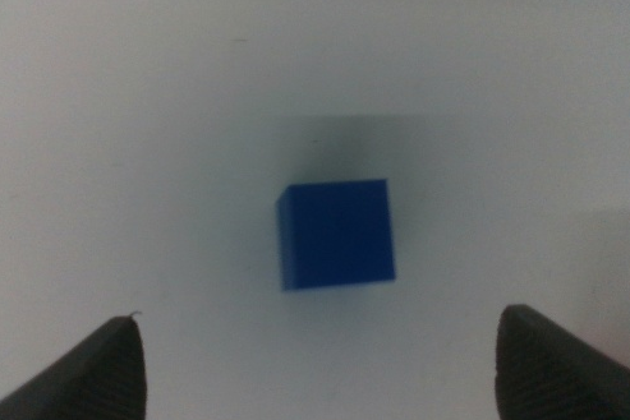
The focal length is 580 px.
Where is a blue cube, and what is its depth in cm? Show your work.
Location: (334, 215)
Edges: (332, 183), (339, 285)
Size in pixels = sqrt((339 - 332)**2 + (285 - 183)**2) = 102 px
Physical size ~ 5.0 cm
Depth = focal length * physical size / size in pixels = 580 * 5.0 / 102 = 28.4 cm
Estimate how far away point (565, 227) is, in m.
0.361
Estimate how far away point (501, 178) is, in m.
0.359
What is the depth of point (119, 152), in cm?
32.1
